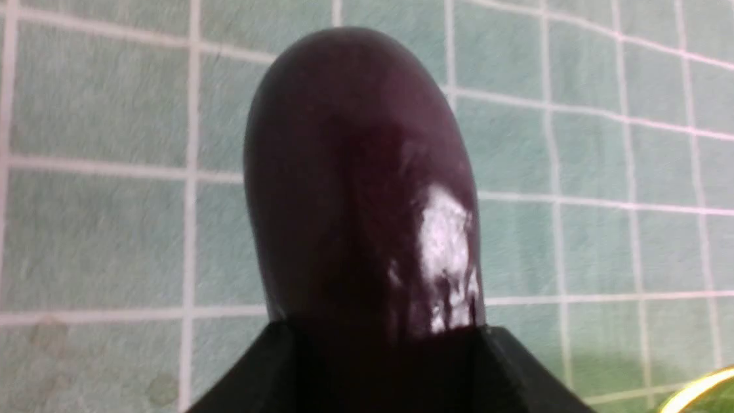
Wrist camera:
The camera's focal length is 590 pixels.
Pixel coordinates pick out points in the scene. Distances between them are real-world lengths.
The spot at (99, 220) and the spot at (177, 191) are 2 centimetres apart.
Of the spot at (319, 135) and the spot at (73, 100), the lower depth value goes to the spot at (319, 135).
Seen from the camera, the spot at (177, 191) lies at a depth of 18 centimetres.
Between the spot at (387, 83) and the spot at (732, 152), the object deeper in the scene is the spot at (732, 152).
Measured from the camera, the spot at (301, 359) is 11 centimetres away.
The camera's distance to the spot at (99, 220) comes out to 17 centimetres.
